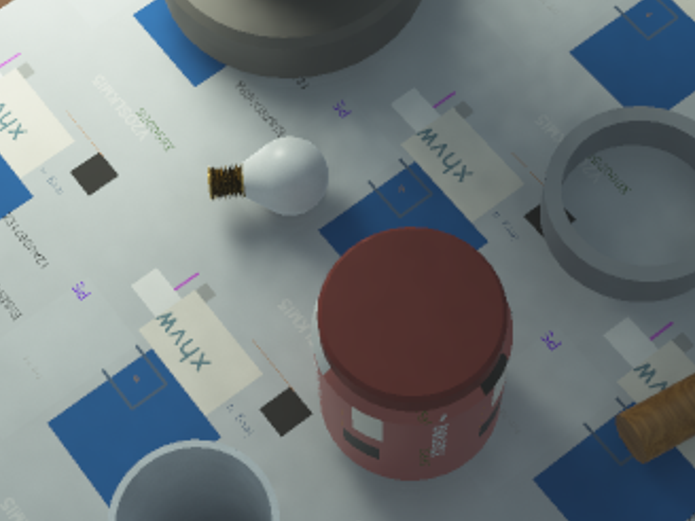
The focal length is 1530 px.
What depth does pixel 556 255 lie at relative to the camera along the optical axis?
730 millimetres

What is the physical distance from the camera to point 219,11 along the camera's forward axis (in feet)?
2.482

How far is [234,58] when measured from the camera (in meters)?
0.770

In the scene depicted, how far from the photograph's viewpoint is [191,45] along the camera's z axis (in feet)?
2.592

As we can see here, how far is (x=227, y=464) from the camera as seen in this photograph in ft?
1.970

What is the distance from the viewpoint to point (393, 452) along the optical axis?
0.648 metres

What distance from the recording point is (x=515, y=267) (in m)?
0.733

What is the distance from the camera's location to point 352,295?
616 mm
